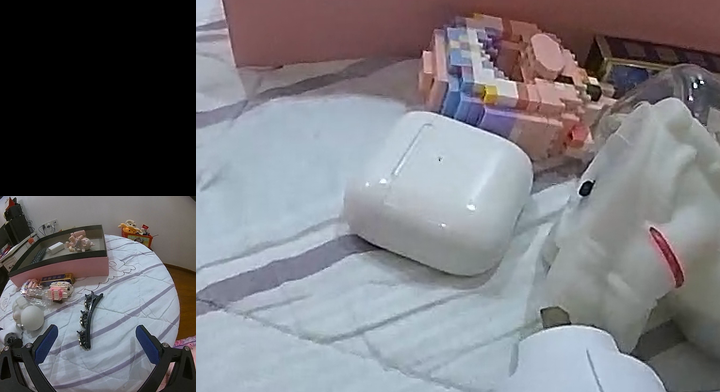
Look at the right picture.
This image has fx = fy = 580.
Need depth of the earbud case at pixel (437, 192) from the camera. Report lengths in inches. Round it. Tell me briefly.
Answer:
The range from the camera to the earbud case at pixel (437, 192) is 5 inches.
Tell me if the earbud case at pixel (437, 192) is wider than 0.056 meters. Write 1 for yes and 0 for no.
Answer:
0
